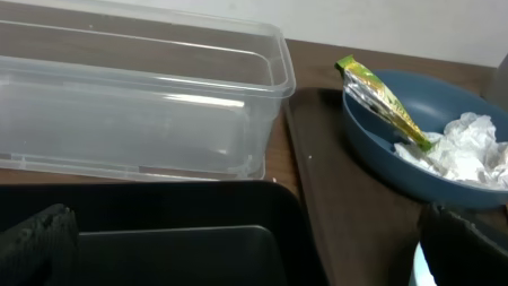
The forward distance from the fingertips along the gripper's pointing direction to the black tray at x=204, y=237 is 5.0 in.
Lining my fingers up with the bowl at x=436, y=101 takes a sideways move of 9.2 in right.
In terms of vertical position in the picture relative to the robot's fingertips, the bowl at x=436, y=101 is further up.
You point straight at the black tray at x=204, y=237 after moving 1.2 in left and 5.7 in down.
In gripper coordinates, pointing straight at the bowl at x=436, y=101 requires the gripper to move down.
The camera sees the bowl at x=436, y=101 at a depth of 17.8 in.
